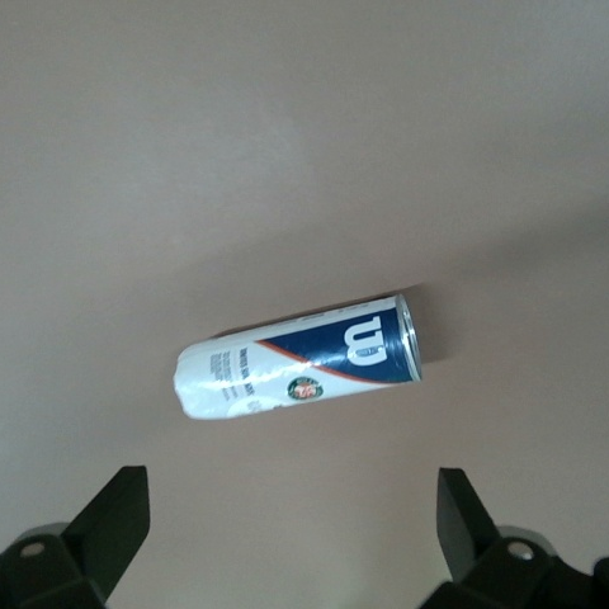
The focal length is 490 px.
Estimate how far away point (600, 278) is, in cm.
41.1
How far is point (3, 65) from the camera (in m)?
0.424
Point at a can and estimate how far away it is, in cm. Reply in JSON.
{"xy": [358, 348], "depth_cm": 38.3}
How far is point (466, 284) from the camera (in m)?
0.429
